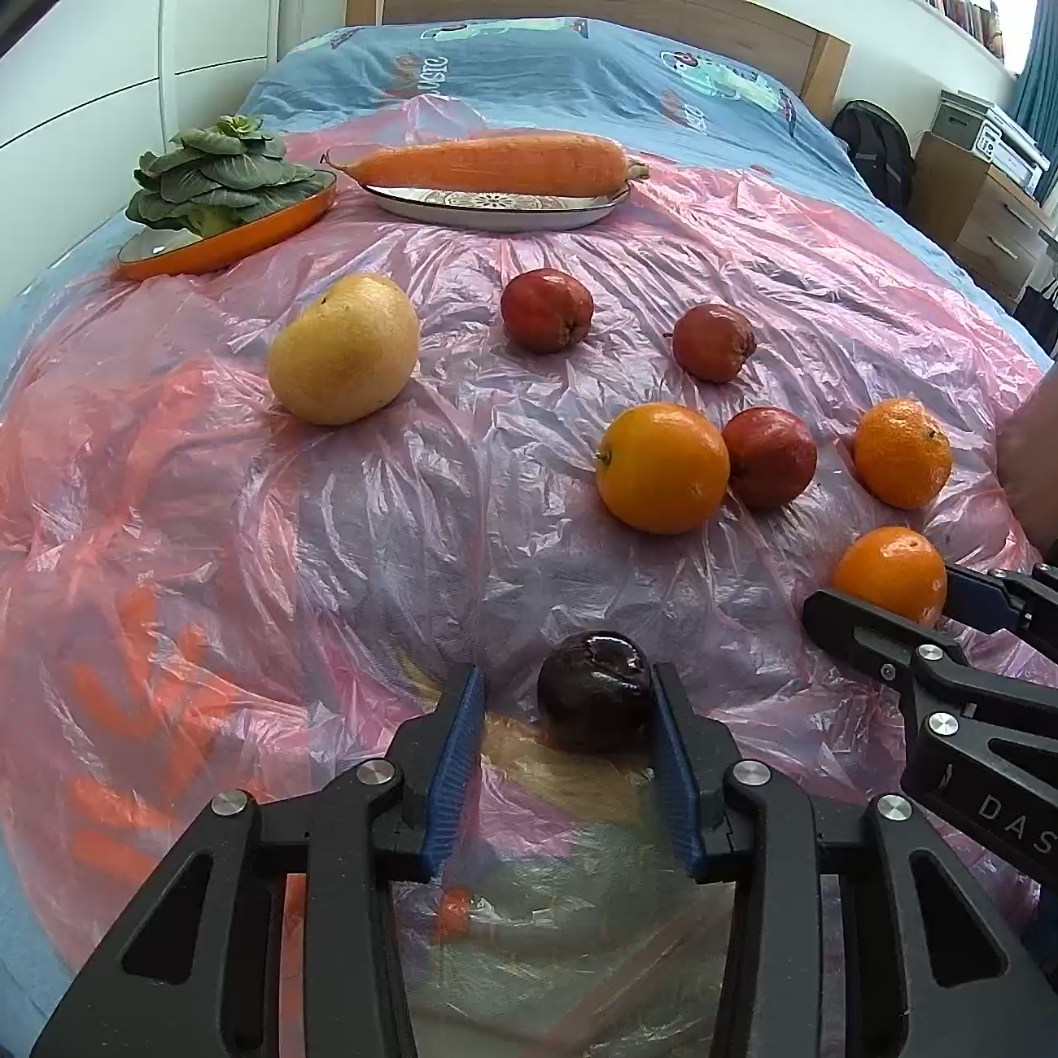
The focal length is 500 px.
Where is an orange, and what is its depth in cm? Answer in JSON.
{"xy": [662, 456], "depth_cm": 12.8}
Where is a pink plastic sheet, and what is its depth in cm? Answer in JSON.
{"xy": [197, 592], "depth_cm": 10.1}
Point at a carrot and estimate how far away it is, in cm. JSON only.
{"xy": [531, 163], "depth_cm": 25.0}
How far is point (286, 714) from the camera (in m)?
0.094
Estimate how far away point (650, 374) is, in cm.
17.6
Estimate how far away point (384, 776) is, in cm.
7.5
